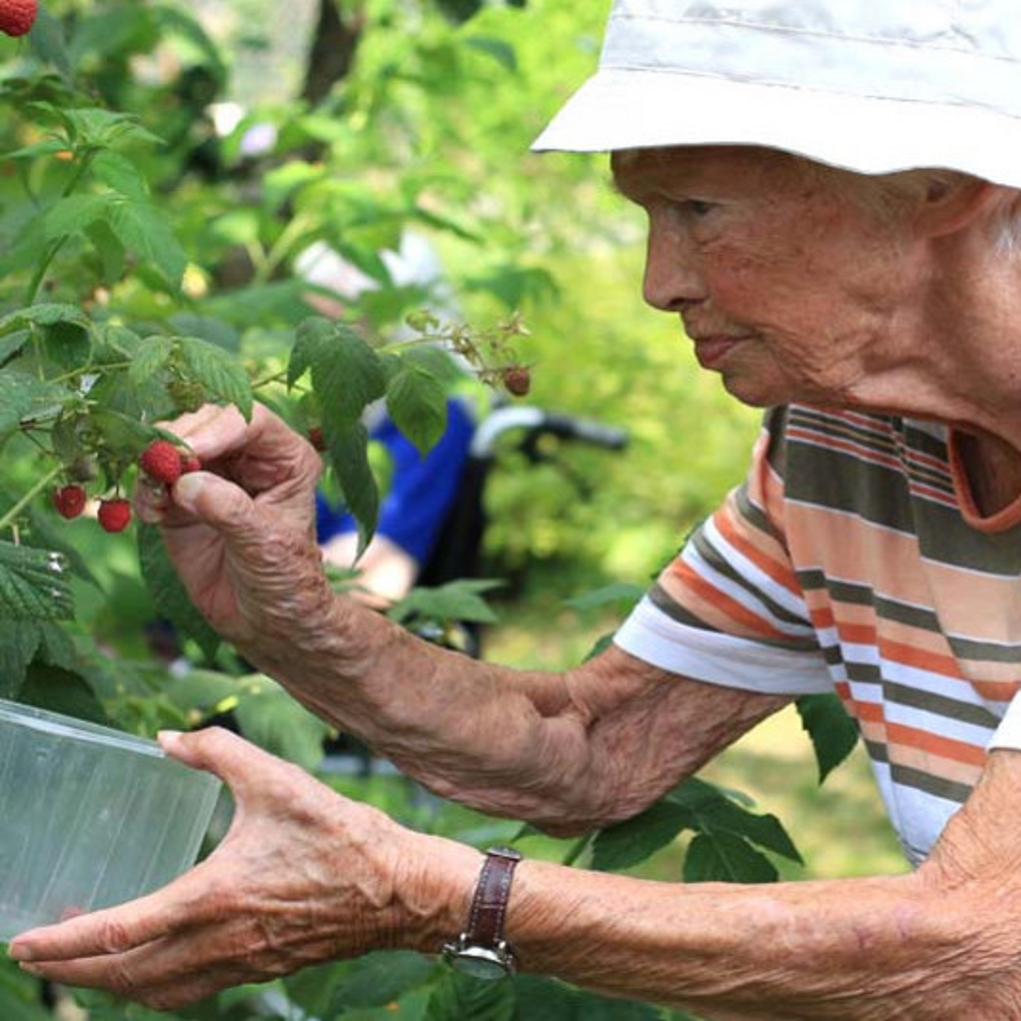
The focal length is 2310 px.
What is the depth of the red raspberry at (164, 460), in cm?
210.0
